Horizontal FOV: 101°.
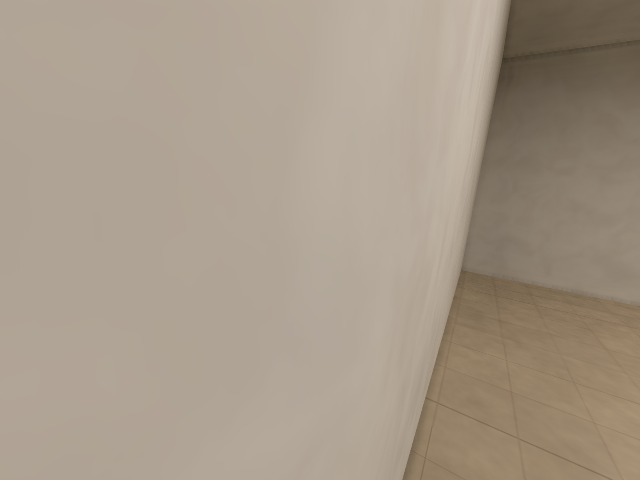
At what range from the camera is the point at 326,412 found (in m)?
0.24

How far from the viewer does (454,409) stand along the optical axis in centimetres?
156.1

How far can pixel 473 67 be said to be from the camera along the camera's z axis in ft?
2.55

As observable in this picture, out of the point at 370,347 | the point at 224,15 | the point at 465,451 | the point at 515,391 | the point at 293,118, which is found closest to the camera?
the point at 224,15

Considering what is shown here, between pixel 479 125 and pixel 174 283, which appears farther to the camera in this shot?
pixel 479 125

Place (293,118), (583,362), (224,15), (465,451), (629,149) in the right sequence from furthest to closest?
1. (629,149)
2. (583,362)
3. (465,451)
4. (293,118)
5. (224,15)

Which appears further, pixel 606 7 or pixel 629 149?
pixel 629 149

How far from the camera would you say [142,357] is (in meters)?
0.09

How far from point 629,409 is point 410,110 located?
8.521ft

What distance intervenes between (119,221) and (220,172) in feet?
0.12

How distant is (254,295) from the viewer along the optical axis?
12.7 centimetres

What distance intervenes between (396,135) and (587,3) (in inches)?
166.22

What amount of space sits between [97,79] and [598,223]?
5176mm

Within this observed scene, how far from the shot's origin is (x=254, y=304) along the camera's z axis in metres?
0.13

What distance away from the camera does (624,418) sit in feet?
5.24

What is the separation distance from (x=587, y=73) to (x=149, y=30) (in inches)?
208.49

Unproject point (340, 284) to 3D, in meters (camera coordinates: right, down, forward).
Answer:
(0.016, 0.036, 0.214)

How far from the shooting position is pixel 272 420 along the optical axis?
16.1 centimetres

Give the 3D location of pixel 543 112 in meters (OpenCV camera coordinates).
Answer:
(3.118, -1.778, 3.708)

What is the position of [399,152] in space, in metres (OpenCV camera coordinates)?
(0.087, -0.096, 0.290)

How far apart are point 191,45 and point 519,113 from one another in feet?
16.67

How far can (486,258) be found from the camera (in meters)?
4.30
